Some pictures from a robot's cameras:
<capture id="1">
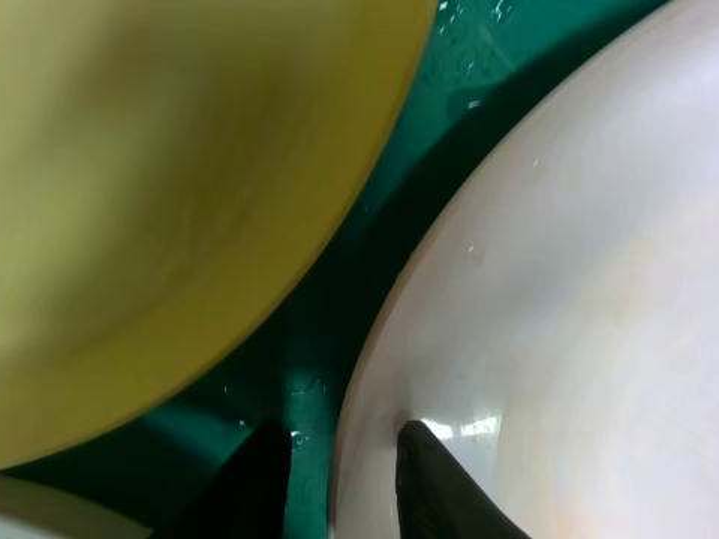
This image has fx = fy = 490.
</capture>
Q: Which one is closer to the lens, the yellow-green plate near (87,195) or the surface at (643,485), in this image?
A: The yellow-green plate near (87,195)
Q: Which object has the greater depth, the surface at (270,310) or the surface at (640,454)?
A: The surface at (640,454)
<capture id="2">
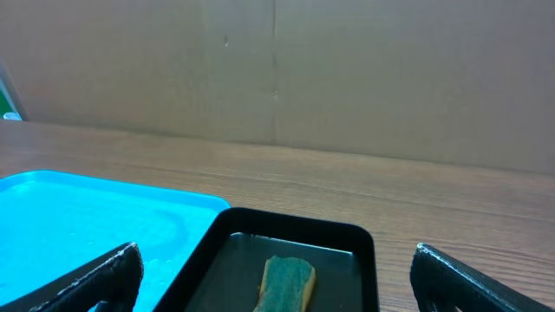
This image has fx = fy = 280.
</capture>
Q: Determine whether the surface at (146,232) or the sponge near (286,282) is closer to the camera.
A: The sponge near (286,282)
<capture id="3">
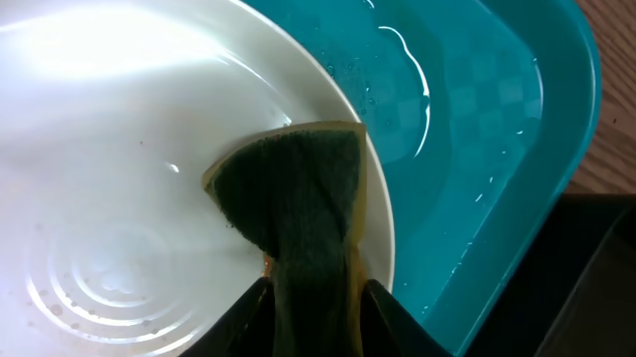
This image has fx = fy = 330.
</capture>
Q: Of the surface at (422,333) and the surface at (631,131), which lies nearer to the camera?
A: The surface at (422,333)
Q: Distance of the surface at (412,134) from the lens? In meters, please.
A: 0.138 m
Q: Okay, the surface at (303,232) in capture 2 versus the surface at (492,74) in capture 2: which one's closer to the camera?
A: The surface at (303,232) in capture 2
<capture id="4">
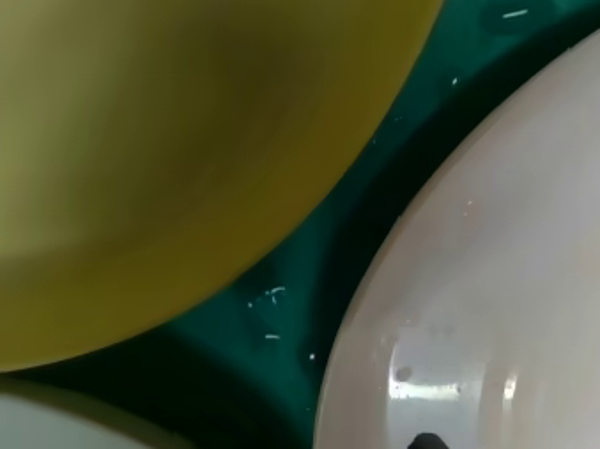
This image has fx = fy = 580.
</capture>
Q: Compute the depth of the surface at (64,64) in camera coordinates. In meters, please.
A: 0.106 m
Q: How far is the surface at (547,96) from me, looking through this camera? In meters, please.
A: 0.101 m
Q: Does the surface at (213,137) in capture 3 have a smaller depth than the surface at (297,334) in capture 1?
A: No
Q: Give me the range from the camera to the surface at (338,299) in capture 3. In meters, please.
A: 0.084 m
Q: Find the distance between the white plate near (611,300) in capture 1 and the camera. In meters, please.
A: 0.095 m
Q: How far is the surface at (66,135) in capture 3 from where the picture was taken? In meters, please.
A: 0.108 m
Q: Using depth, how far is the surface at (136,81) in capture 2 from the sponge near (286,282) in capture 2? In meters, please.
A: 0.606 m
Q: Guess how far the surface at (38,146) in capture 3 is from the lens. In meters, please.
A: 0.106 m
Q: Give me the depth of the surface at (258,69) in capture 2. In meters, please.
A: 0.592 m
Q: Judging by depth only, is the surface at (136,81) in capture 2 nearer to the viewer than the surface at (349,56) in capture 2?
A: No
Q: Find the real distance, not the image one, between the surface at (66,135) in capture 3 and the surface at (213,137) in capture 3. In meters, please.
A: 0.047 m
